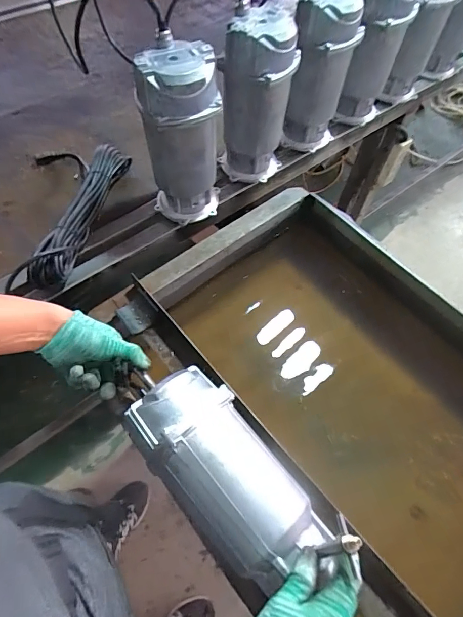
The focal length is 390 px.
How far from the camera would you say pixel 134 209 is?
2.659ft

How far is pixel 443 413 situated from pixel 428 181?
5.272 feet

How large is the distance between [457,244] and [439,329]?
52.75 inches

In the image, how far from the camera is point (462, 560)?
2.230ft

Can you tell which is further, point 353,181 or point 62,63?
point 353,181

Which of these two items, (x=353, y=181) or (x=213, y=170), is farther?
(x=353, y=181)

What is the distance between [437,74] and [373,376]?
89.6 centimetres

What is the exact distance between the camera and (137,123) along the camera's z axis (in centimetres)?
93.9

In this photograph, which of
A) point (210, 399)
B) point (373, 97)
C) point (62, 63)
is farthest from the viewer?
point (62, 63)

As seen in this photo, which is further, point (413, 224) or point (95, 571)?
point (413, 224)

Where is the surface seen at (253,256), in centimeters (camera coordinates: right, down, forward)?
(4.9, -12.0, 90.0)

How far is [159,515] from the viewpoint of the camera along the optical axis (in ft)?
4.133

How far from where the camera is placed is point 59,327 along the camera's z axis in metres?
0.498

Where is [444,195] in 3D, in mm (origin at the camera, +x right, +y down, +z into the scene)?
(1075, -574, 1985)

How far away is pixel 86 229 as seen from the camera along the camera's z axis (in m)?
0.752

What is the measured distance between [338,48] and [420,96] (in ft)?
1.602

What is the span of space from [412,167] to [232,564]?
218.7 centimetres

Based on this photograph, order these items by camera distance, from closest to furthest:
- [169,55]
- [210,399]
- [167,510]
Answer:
[210,399] → [169,55] → [167,510]

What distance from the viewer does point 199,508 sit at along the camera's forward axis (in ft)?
1.549

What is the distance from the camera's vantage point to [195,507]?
0.480 m

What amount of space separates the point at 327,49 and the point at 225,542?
2.683ft

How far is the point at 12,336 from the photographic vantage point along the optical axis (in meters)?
0.461

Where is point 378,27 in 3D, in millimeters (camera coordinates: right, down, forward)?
(291, -558, 762)
